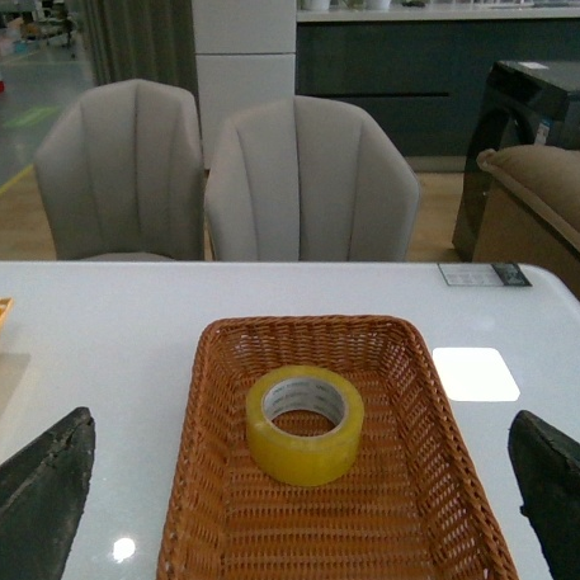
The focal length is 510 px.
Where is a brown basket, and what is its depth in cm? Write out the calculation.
Pixel: (402, 533)
Endpoints: (178, 462), (471, 462)
Size in pixels = 471 − 178 = 293 px
True size ≈ 24.3 cm
Depth = focal length × true size / size in pixels = 510 × 24.3 / 293 = 42.3 cm
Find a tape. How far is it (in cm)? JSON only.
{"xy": [295, 460], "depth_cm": 44.8}
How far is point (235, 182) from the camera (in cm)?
109.7
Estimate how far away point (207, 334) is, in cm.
56.9
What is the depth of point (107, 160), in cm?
141.2
